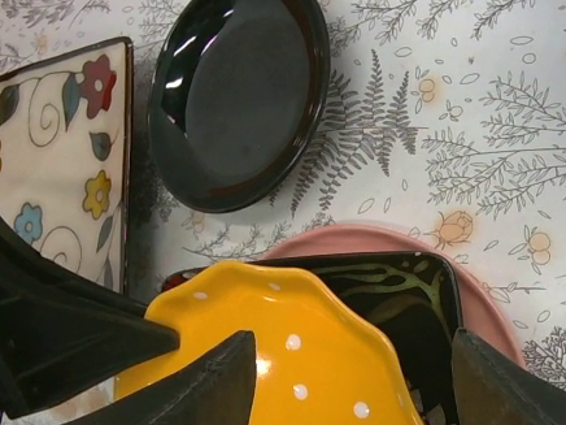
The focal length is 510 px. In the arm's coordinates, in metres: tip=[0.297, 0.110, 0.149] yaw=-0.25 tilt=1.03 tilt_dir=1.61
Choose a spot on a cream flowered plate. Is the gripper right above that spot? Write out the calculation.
Cream flowered plate: pixel (39, 134)
Spot straight below the gripper: (467, 334)
Gap right in the picture: about -0.324 m
Gap up in the picture: about 0.150 m
Picture right, in the arm's axes = (cos(yaw), sin(yaw)) = (cos(-0.25), sin(-0.25)) = (0.969, -0.247)
Picture up, in the arm's axes = (-sin(yaw), cos(yaw)) = (0.247, 0.969)
Move = gap right * picture right + gap up * picture up = -0.324 * (0.969, -0.247) + 0.150 * (0.247, 0.969) = (-0.277, 0.225) m
New position = tip + move = (0.297, 0.110) + (-0.277, 0.225) = (0.020, 0.335) m
Distance to move = sqrt((-0.277)^2 + 0.225^2) = 0.357 m
Lined up (within 0.02 m)? 0.357 >= 0.02, so no
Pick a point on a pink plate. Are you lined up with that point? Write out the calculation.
Pink plate: pixel (486, 321)
Spot straight below the gripper: (467, 334)
Gap right in the picture: about 0.011 m
Gap up in the picture: about 0.007 m
Picture right, in the arm's axes = (cos(yaw), sin(yaw)) = (cos(-0.25), sin(-0.25)) = (0.969, -0.247)
Picture up, in the arm's axes = (-sin(yaw), cos(yaw)) = (0.247, 0.969)
Move = gap right * picture right + gap up * picture up = 0.011 * (0.969, -0.247) + 0.007 * (0.247, 0.969) = (0.012, 0.004) m
New position = tip + move = (0.297, 0.110) + (0.012, 0.004) = (0.309, 0.114) m
Distance to move = sqrt(0.012^2 + 0.004^2) = 0.013 m
Lined up (within 0.02 m)? 0.013 < 0.02, so yes
